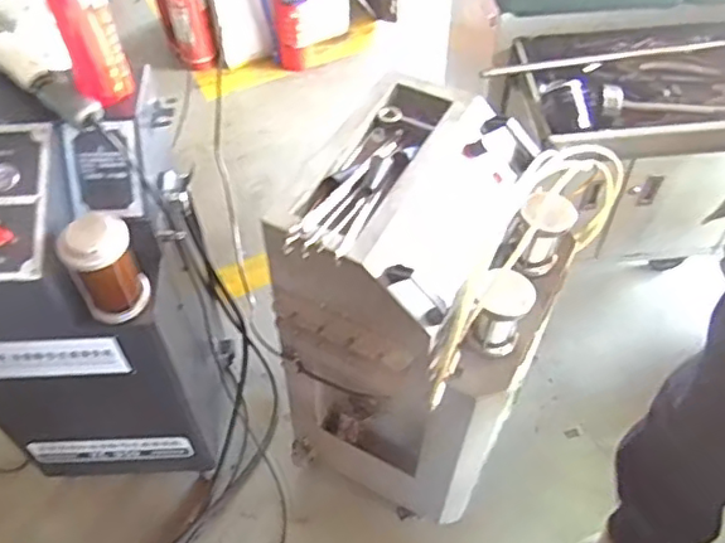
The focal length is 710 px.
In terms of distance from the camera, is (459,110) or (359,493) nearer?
(459,110)

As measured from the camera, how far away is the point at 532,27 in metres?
1.38

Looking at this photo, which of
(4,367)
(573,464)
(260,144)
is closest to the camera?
(4,367)

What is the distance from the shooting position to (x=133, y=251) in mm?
1122

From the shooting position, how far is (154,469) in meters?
1.62

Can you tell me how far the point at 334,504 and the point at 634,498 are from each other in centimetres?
109.9

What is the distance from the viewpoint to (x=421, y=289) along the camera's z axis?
989mm

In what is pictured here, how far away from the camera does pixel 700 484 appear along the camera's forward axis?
63.8 centimetres

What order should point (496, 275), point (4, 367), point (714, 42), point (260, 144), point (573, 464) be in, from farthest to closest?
1. point (260, 144)
2. point (573, 464)
3. point (714, 42)
4. point (4, 367)
5. point (496, 275)

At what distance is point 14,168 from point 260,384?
37.34 inches

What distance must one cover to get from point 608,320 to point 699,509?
134.0cm

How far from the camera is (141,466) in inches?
64.56

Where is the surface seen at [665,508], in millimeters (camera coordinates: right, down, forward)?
(278, 219, 671)

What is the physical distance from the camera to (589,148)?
1.19 m

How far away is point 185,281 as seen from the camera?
1.36 m

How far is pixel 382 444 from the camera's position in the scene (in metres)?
1.51

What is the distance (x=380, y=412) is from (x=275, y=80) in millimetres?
1672

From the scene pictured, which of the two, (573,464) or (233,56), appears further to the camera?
(233,56)

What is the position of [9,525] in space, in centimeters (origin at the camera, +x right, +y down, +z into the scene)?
(-81.9, 59.1, 159.2)

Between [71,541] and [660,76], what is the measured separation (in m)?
1.61

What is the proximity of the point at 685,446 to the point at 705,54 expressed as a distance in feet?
3.38

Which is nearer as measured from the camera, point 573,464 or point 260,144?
point 573,464

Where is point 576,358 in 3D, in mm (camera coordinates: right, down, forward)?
(567, 231, 1915)
